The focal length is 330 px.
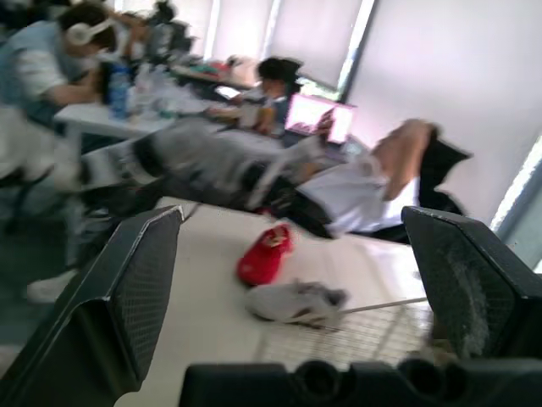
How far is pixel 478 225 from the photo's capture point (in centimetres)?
7.6

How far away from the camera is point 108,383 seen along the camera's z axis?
0.067 meters

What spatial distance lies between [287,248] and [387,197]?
0.558 m

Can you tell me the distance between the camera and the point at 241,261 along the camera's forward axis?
586 millimetres

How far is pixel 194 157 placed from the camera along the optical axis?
49.7 cm

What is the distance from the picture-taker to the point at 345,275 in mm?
689

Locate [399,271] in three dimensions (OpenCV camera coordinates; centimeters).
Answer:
(28.7, 15.4, 75.2)

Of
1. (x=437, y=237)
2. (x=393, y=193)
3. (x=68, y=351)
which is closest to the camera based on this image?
(x=68, y=351)

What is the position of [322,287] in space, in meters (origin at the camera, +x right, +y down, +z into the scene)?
(0.079, 0.135, 0.535)

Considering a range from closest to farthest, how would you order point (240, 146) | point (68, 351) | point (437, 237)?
point (68, 351) → point (437, 237) → point (240, 146)

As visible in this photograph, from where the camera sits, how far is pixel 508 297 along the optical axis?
61 mm

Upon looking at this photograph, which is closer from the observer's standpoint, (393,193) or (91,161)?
(91,161)

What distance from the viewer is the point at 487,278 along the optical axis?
0.066m

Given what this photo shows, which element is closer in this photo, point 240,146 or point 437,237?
point 437,237

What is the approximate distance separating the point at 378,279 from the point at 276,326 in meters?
0.291

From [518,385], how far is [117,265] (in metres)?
0.070

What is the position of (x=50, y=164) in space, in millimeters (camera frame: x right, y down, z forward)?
(-296, -51, 437)

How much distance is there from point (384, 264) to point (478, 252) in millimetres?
741

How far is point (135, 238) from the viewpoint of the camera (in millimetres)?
73

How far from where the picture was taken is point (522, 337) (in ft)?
0.197

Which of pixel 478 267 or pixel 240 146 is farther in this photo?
pixel 240 146

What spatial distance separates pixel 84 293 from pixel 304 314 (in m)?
0.490

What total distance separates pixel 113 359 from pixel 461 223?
0.081 metres
